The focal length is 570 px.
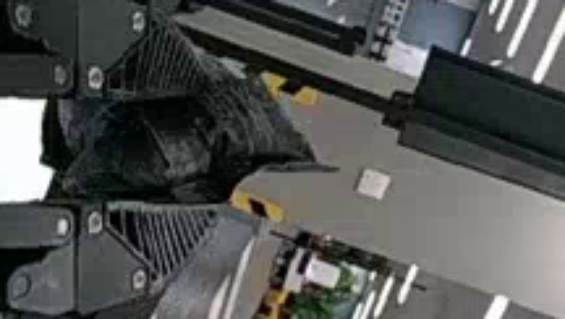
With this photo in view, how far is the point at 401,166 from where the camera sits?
243.3 cm

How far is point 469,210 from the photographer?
7.939ft

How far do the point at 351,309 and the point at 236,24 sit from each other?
26.041 feet

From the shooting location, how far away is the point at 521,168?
1643 mm

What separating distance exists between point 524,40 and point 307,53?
5.65 meters

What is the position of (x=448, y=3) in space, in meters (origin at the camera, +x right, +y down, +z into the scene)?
(3.236, -3.051, 10.623)

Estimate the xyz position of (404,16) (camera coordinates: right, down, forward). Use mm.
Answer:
(2409, -2827, 10918)

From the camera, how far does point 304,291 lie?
9779 mm

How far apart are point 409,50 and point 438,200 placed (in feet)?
29.76

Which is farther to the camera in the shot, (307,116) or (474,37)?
(474,37)

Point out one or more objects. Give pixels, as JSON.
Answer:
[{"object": "bunched packet", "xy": [158, 147]}]

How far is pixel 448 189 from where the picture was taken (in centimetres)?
241.0

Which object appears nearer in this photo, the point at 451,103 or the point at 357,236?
the point at 451,103

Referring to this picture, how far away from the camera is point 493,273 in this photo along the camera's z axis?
249.3 centimetres

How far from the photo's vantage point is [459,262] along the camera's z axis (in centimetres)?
252.3

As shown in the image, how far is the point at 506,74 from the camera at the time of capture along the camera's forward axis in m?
1.64

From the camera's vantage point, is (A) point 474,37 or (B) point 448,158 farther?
(A) point 474,37

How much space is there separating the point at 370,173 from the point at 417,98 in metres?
0.88
